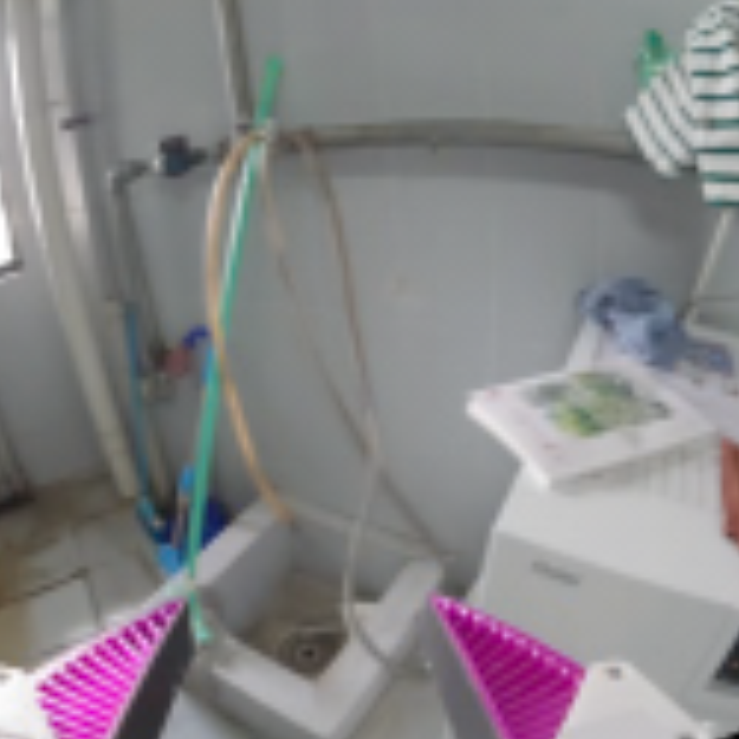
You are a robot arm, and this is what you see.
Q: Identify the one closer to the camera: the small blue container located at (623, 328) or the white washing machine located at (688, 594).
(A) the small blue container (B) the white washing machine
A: (B)
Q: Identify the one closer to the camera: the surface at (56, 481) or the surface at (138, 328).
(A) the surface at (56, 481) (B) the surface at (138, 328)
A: (B)
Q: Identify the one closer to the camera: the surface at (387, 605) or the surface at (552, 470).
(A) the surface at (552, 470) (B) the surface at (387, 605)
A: (A)
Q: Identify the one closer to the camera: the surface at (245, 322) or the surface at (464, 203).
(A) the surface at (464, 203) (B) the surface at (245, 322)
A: (A)
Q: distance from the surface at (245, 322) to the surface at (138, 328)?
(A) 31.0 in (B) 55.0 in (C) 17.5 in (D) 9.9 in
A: (C)
